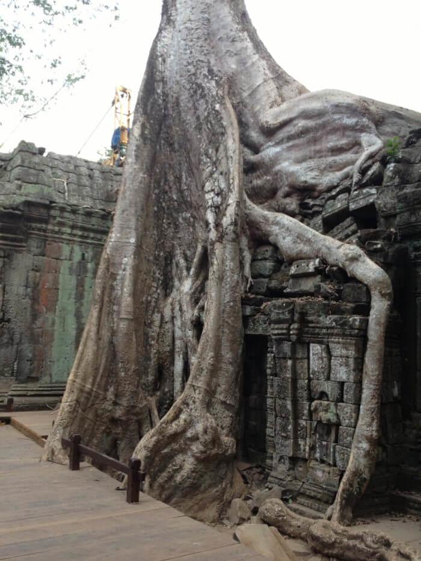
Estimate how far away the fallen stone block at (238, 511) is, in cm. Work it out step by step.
Opposite edges: (238, 498), (238, 525)
True size ~ 21.8 cm
Apparent size = 525 - 498 = 27 px
Focal length ~ 540 px
Distance = focal length * true size / apparent size = 540 * 21.8 / 27 = 436.0 cm
